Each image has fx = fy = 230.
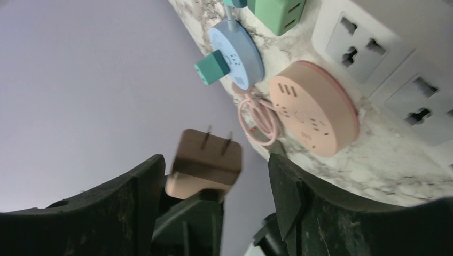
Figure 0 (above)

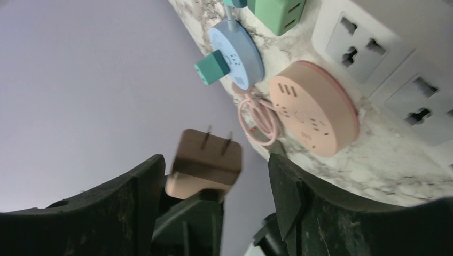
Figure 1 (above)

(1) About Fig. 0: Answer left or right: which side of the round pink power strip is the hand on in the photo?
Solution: Left
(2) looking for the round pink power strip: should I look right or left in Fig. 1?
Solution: Right
